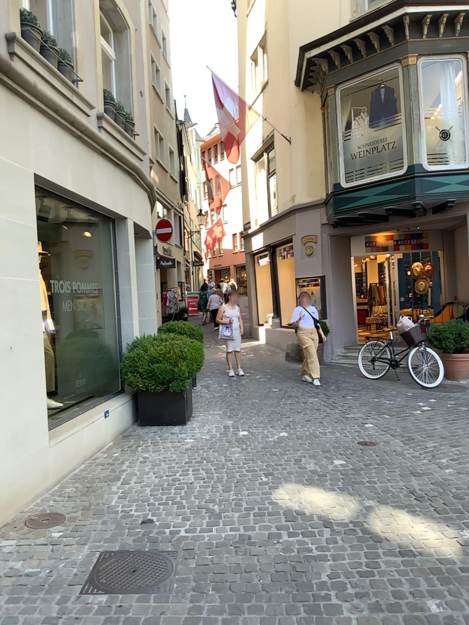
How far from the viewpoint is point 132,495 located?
4219mm

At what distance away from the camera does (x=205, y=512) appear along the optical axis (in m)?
3.87

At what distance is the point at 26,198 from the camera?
4.23m

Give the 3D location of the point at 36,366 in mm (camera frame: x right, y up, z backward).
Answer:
(-1609, -450, -4219)

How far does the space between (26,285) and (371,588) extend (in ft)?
10.5

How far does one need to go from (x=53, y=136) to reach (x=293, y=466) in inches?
148

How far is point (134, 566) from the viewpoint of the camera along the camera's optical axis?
3.13 meters

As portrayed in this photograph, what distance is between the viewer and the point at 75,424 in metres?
4.92

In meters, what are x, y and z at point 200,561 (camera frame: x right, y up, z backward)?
(-0.21, -1.53, -3.17)

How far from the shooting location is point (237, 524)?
3.66 meters

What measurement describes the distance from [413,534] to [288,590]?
1.07m

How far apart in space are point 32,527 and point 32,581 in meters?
0.77

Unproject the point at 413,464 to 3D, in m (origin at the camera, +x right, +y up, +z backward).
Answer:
(1.62, -1.40, -4.77)

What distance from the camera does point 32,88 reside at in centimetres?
429

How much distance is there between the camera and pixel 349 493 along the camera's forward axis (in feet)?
13.6

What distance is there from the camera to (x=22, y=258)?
4117 millimetres
